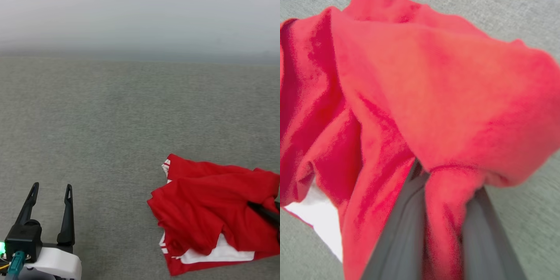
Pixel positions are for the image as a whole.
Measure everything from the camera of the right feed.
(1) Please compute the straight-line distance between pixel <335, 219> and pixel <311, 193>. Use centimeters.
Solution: Estimated: 2.4 cm.
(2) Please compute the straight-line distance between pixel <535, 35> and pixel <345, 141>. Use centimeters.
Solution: Estimated: 14.6 cm.
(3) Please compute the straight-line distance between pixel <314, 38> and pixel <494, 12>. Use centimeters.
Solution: Estimated: 12.9 cm.
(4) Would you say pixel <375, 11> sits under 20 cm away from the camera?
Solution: Yes.
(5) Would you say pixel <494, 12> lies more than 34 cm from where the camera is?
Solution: No.
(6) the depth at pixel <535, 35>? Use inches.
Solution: It's about 5.9 in away.
